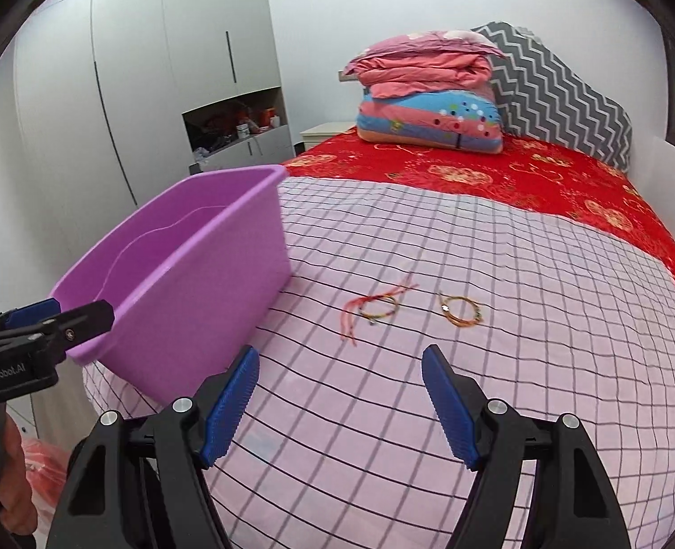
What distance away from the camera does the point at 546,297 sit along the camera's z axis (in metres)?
0.361

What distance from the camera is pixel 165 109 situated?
4.024 feet

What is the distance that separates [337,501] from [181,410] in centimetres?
22.9

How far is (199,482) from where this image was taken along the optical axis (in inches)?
1.76

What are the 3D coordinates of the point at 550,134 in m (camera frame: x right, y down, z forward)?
(1.252, -0.854, 1.100)

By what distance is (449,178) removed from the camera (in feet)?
2.511

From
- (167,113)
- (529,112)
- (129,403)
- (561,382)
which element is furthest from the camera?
(167,113)

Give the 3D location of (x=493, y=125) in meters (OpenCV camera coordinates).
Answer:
(0.607, -0.594, 0.837)

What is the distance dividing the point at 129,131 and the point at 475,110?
1.757 metres

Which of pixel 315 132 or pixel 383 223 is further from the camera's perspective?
pixel 315 132

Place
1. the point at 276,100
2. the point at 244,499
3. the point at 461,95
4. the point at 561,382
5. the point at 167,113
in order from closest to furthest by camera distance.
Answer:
the point at 244,499, the point at 561,382, the point at 461,95, the point at 167,113, the point at 276,100

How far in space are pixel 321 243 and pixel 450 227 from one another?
275 mm

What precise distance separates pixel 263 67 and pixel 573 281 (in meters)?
2.433

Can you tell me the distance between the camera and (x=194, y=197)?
45.4 centimetres

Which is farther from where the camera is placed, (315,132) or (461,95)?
(315,132)

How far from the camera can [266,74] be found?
179.7 cm

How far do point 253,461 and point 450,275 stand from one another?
1.285 ft

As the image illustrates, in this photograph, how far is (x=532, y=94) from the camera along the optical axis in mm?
1021

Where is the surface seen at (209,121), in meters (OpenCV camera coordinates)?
(-1.067, -1.284, 1.853)

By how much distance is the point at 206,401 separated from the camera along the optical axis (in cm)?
7.5

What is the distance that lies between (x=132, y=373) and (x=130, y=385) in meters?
0.201

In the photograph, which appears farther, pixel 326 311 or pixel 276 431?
pixel 326 311

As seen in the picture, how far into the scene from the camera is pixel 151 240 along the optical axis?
394mm
